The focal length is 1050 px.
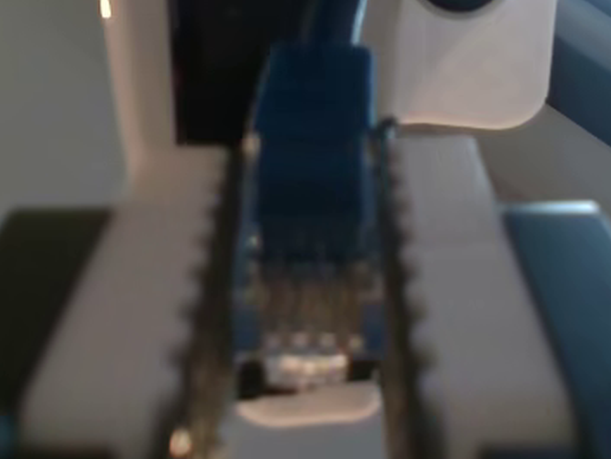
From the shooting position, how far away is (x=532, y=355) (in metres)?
0.082

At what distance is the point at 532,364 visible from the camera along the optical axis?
0.267 ft

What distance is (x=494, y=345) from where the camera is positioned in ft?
0.273

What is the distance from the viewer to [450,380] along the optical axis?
80 millimetres

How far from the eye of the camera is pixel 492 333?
0.085m

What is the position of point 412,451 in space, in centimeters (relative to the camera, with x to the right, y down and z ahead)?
(0.8, 1.7, 8.1)

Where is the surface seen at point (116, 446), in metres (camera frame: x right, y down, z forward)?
(-0.014, 0.016, 0.078)

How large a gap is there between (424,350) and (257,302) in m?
0.025

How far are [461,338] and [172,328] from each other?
2.4cm

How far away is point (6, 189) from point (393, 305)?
3094 millimetres

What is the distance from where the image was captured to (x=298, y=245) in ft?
0.362

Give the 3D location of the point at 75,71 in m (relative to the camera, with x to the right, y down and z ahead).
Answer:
(-0.733, -0.502, 3.351)

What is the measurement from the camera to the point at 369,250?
10.8 cm

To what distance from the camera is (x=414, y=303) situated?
0.089m

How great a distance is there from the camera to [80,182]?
325.2 cm

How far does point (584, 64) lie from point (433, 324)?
10.821ft
